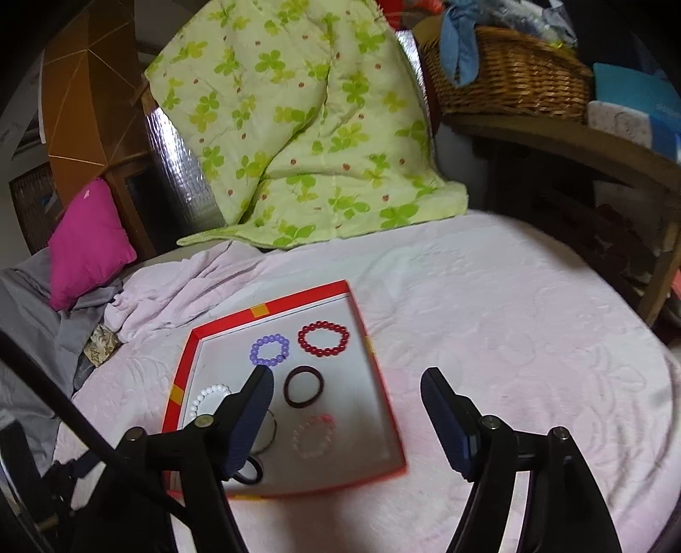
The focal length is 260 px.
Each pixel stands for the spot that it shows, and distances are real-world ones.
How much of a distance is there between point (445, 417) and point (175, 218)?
3.668 feet

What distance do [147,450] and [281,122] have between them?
811 mm

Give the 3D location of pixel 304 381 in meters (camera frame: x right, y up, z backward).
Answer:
(-0.046, -0.091, -0.280)

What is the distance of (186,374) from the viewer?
0.317 meters

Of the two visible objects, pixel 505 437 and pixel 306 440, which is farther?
pixel 306 440

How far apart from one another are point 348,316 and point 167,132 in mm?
983

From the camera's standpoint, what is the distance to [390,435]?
0.213 metres

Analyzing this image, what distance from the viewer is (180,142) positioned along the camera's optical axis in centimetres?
69.1

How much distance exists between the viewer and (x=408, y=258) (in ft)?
1.468

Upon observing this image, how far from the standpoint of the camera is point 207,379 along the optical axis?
1.031 ft

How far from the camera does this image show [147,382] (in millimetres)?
339

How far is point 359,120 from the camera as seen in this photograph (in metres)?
0.664

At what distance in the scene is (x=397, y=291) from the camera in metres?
0.381

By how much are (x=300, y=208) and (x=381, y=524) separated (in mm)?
695

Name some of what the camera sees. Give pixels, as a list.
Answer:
- wicker basket [507,81]

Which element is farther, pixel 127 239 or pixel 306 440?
pixel 127 239

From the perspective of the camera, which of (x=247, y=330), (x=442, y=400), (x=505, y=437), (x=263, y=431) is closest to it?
(x=505, y=437)

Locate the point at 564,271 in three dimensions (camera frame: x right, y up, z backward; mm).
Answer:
(374, 49, -330)
